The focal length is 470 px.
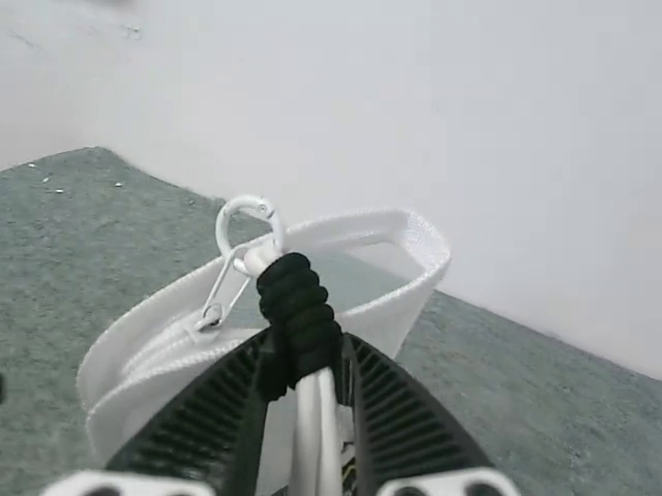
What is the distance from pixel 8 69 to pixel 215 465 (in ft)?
2.86

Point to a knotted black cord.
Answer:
[295,311]

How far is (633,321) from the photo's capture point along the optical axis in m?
0.44

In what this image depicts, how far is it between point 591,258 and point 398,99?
23.4 cm

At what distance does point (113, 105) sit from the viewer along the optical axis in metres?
0.65

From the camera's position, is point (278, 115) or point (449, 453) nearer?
point (449, 453)

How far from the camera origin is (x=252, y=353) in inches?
4.63

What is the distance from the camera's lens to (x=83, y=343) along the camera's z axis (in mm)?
398

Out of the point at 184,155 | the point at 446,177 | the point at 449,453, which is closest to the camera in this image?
the point at 449,453

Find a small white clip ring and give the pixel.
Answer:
(246,221)

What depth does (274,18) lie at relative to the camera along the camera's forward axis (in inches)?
18.54

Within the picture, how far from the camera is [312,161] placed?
53.5 centimetres

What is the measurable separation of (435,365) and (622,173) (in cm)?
22.5

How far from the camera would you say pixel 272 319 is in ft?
0.42

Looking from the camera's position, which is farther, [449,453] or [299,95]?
[299,95]

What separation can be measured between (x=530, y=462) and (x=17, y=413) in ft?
1.25

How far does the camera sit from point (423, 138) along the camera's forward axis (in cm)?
45.9

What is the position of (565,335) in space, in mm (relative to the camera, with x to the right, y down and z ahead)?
(228, 88, 475)

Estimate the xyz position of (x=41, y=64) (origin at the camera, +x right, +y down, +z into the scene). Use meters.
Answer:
(-0.435, -0.269, 0.679)
